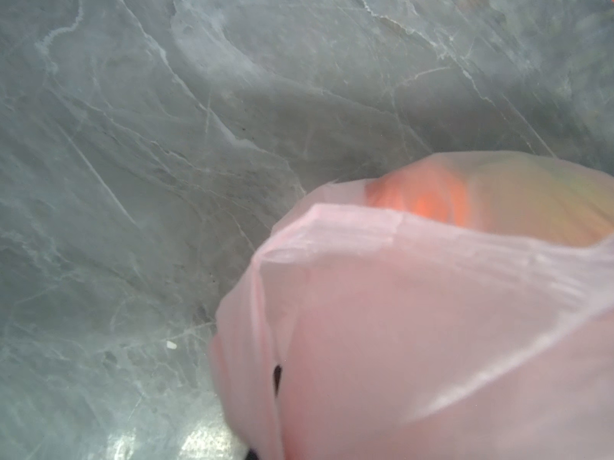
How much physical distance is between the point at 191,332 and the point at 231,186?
8.6 centimetres

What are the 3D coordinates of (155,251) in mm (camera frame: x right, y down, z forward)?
(-88, 12, 143)

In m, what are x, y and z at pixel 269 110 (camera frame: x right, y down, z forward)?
(-0.026, -0.077, 0.177)

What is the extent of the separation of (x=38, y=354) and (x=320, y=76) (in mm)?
231

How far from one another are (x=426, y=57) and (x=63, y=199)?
0.283 metres

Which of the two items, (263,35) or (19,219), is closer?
(19,219)

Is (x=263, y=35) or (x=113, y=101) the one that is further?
(x=263, y=35)

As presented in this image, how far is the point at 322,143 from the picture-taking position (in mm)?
187

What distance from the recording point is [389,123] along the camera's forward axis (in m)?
0.209

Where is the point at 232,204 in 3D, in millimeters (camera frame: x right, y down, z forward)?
(-48, -15, 161)

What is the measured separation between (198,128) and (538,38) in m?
0.357

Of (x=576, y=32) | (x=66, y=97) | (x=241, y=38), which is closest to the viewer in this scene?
(x=66, y=97)

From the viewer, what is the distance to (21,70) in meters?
0.131

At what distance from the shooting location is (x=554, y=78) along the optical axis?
0.286 m

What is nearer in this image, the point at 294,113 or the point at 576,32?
the point at 294,113

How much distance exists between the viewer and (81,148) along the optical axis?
0.448 ft

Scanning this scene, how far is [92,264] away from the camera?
13.3cm

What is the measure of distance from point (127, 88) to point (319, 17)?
0.145 meters

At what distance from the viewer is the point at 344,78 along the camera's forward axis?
0.656 ft

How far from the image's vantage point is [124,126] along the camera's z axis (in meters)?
0.145

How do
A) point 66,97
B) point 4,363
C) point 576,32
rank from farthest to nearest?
point 576,32
point 66,97
point 4,363

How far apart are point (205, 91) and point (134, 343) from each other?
0.148 metres

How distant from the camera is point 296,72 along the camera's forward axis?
0.187 metres
